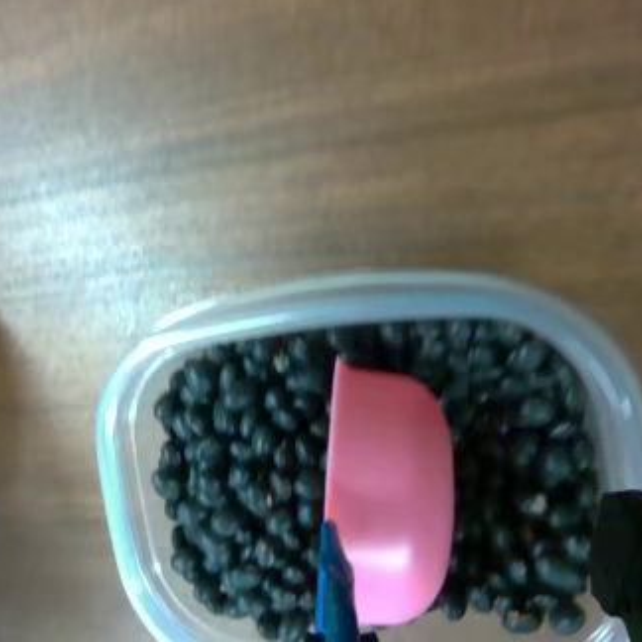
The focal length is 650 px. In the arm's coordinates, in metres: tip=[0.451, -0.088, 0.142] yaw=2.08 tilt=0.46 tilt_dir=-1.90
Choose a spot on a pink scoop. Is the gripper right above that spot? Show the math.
Pink scoop: pixel (389, 466)
Where the gripper would land: (400, 385)
Gap right in the image ~ 0.001 m
Gap up in the image ~ -0.015 m
Image right, in the arm's axes = (cos(yaw), sin(yaw)) = (cos(2.08), sin(2.08)) = (-0.487, 0.873)
Image up, in the arm's axes = (-sin(yaw), cos(yaw)) = (-0.873, -0.487)
Move = gap right * image right + gap up * image up = 0.001 * (-0.487, 0.873) + (-0.015) * (-0.873, -0.487) = (0.013, 0.008) m
Target = tip + move = (0.451, -0.088) + (0.013, 0.008) = (0.464, -0.080) m
Distance to move = sqrt(0.013**2 + 0.008**2) = 0.015 m
Lined up (within 0.02 m)? 0.015 < 0.02, so yes
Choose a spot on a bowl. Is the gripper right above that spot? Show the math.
Bowl: pixel (383, 296)
Where the gripper would land: (400, 385)
Gap right in the image ~ -0.004 m
Gap up in the image ~ 0.025 m
Image right, in the arm's axes = (cos(yaw), sin(yaw)) = (cos(2.08), sin(2.08)) = (-0.487, 0.873)
Image up, in the arm's axes = (-sin(yaw), cos(yaw)) = (-0.873, -0.487)
Move = gap right * image right + gap up * image up = -0.004 * (-0.487, 0.873) + 0.025 * (-0.873, -0.487) = (-0.020, -0.016) m
Target = tip + move = (0.451, -0.088) + (-0.020, -0.016) = (0.431, -0.104) m
Distance to move = sqrt((-0.020)**2 + (-0.016)**2) = 0.026 m
Lined up (within 0.02 m)? 0.026 >= 0.02, so no
